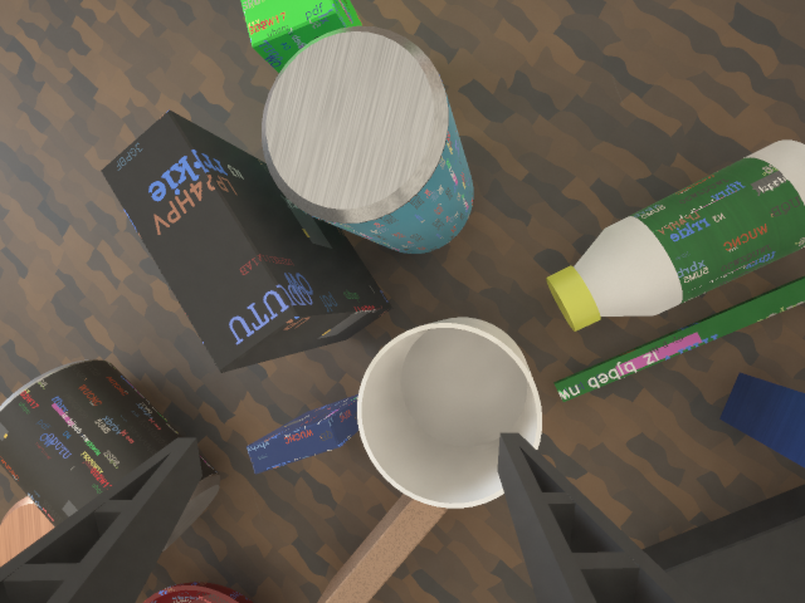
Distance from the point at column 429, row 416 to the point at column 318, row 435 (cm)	7.9 cm
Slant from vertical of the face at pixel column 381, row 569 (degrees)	90 degrees
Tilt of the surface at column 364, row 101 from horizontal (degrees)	0 degrees
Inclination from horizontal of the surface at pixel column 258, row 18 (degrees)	0 degrees
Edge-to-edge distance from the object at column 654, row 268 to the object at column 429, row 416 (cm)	2.8 cm
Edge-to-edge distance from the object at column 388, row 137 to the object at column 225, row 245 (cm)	1.5 cm
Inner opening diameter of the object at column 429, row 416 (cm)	7.3 cm
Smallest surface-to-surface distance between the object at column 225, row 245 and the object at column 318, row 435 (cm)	3.3 cm
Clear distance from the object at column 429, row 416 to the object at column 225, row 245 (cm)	2.1 cm
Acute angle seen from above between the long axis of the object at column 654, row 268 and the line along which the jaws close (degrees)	27 degrees
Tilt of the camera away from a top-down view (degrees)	13 degrees
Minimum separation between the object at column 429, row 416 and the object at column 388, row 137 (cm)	3.9 cm
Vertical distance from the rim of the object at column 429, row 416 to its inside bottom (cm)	7.3 cm
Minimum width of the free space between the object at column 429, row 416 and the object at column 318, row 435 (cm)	1.3 cm
